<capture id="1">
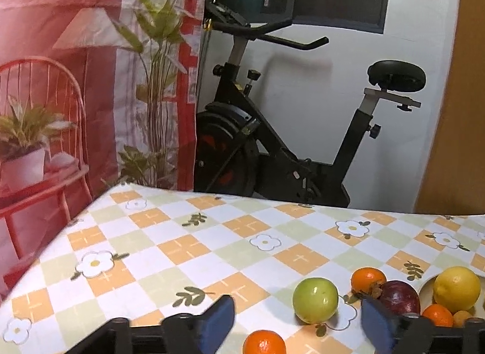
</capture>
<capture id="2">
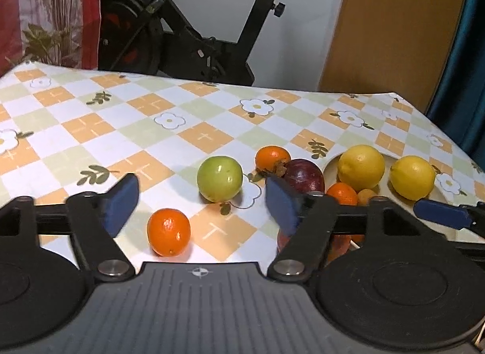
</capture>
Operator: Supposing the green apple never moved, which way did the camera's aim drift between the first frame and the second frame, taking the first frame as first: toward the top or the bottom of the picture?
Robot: the bottom
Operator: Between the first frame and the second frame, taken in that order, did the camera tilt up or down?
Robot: down
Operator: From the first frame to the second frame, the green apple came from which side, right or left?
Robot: right
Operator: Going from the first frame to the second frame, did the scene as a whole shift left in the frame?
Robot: yes
